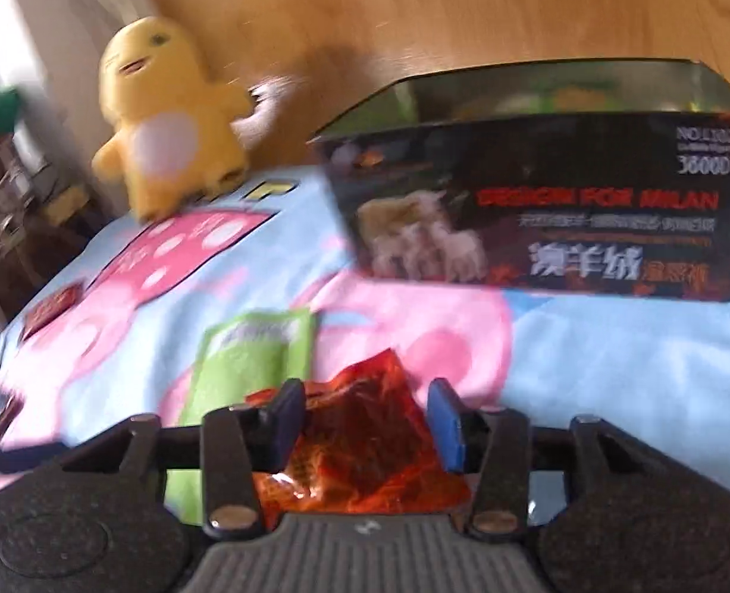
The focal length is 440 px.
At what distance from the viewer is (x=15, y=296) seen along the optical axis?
1.659 feet

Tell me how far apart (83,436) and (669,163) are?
0.294 metres

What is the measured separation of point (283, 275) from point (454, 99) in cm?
15.5

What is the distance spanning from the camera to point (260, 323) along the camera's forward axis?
0.219m

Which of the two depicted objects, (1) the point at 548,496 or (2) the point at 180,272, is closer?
(1) the point at 548,496

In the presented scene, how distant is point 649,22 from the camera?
235mm

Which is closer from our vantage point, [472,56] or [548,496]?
[548,496]

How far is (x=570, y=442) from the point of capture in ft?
0.260

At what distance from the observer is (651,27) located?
0.236m

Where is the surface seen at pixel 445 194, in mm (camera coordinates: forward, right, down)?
(173, 32, -41)

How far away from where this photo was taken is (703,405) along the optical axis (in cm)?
11.2

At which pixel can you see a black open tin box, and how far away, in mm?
[542,190], 150 mm

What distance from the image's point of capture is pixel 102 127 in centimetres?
58.2

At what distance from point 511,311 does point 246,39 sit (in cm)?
45.8

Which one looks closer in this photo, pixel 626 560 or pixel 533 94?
pixel 626 560

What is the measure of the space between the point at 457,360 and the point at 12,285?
66.3cm

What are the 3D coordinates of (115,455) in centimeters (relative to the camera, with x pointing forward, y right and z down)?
(7.3, -4.9, 3.1)

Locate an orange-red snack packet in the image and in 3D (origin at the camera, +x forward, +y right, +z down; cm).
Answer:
[369,439], at (12.4, 0.1, 4.1)

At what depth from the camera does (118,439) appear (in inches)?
3.00
